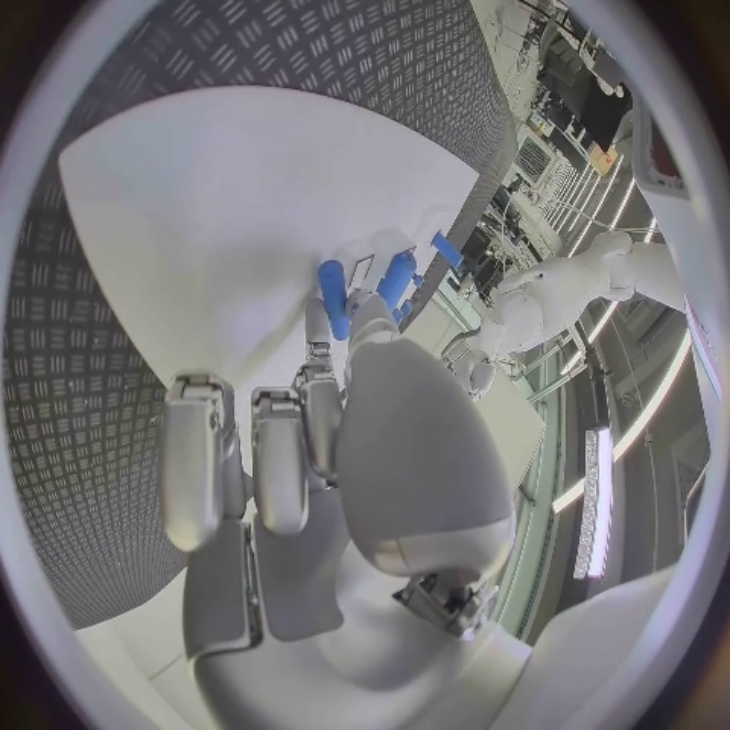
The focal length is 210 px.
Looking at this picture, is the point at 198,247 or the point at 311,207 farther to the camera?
the point at 311,207

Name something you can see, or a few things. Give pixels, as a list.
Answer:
- small blue peg (333, 297)

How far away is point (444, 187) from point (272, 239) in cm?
18.4

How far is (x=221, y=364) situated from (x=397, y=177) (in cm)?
13.9

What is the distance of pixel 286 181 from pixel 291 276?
0.041 m

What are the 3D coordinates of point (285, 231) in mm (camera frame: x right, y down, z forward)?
(-32, -47, 79)

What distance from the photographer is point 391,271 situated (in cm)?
15.2

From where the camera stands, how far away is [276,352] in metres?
0.133

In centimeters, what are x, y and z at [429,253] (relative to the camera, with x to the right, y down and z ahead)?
(10.7, -13.4, 27.9)

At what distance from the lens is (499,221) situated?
0.612m

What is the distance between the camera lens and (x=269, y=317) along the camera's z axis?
10.7 centimetres

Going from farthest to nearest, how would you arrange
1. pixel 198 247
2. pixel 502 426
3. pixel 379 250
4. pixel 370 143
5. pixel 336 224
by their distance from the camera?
1. pixel 502 426
2. pixel 379 250
3. pixel 336 224
4. pixel 370 143
5. pixel 198 247

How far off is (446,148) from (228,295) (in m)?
0.185

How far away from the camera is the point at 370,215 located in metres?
0.115

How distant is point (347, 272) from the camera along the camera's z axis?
121 mm

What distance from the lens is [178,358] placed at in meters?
0.071

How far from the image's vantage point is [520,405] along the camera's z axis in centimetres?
110.8

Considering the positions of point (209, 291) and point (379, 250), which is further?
point (379, 250)
